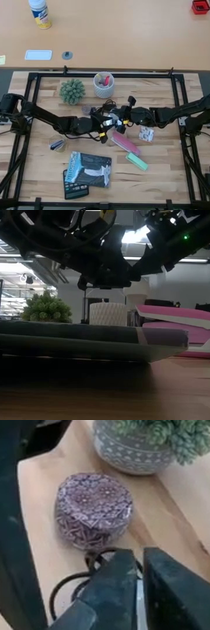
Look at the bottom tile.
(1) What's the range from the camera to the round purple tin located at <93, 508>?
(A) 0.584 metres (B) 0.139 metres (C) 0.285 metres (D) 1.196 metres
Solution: (C)
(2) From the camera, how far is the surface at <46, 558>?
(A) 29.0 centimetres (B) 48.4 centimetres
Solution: (A)
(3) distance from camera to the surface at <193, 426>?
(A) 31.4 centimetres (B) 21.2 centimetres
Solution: (A)
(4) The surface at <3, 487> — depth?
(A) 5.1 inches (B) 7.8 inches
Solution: (A)
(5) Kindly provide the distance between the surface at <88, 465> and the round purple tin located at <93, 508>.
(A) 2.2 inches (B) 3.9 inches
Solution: (B)
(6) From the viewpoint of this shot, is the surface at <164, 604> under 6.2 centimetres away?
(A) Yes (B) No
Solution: (B)
